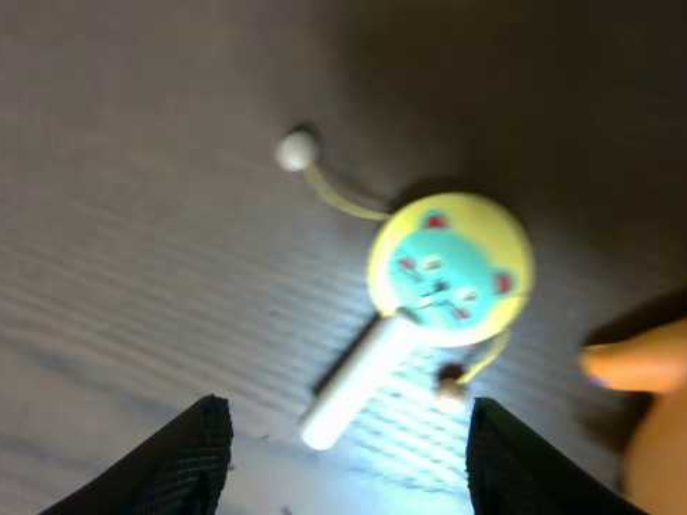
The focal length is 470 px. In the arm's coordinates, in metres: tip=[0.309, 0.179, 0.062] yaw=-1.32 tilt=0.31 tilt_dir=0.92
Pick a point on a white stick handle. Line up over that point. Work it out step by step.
White stick handle: pixel (361, 382)
Where the gripper would land: (377, 316)
Gap right in the picture ≈ -0.004 m
Gap up in the picture ≈ -0.025 m
Picture right, in the arm's axes = (cos(yaw), sin(yaw)) = (cos(-1.32), sin(-1.32)) = (0.248, -0.969)
Picture up, in the arm's axes = (-sin(yaw), cos(yaw)) = (0.969, 0.248)
Move = gap right · picture right + gap up · picture up = -0.004 · (0.248, -0.969) + (-0.025) · (0.969, 0.248) = (-0.025, -0.002) m
Target = tip + move = (0.309, 0.179) + (-0.025, -0.002) = (0.284, 0.177) m
Length of the move = √((-0.025)² + (-0.002)²) = 0.025 m
Lined up before moving (within 0.02 m)? 0.025 ≥ 0.02, so no
